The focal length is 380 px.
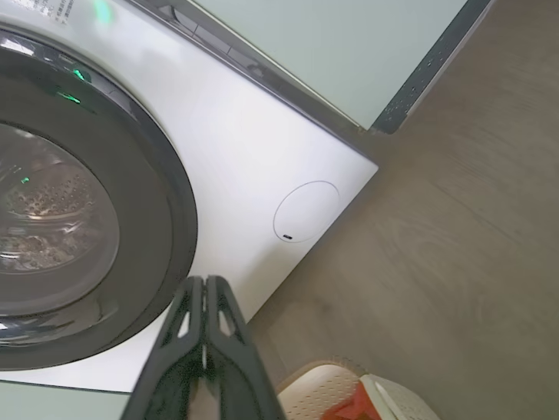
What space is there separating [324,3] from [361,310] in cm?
41.8

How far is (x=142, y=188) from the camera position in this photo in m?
0.419

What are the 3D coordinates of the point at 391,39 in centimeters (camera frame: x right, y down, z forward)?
(12.8, -20.2, 48.9)

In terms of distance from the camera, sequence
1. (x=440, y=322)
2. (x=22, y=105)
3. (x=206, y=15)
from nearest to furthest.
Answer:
(x=22, y=105) < (x=206, y=15) < (x=440, y=322)

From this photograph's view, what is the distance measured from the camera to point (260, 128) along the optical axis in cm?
46.7

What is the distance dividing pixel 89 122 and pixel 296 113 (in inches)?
9.61

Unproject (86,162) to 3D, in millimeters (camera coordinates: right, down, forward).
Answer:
(-212, -53, 388)

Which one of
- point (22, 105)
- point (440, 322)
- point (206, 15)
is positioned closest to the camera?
point (22, 105)

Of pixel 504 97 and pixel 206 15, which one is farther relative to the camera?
pixel 504 97

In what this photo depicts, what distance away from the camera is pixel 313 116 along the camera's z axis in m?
0.496

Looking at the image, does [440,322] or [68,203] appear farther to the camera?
[440,322]

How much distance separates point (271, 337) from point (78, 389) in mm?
368

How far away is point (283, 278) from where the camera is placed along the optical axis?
0.630 m

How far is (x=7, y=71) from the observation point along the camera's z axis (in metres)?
0.297

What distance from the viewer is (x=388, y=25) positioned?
477mm

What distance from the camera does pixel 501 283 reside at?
19.22 inches

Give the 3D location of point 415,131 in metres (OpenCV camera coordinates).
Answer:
(0.205, -0.123, 0.650)

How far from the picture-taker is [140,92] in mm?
384

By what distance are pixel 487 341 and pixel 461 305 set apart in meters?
0.049

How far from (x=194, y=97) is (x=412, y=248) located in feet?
1.217

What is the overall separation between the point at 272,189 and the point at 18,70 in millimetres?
327

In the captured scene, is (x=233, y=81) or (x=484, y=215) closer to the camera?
(x=233, y=81)

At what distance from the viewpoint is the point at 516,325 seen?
462 millimetres
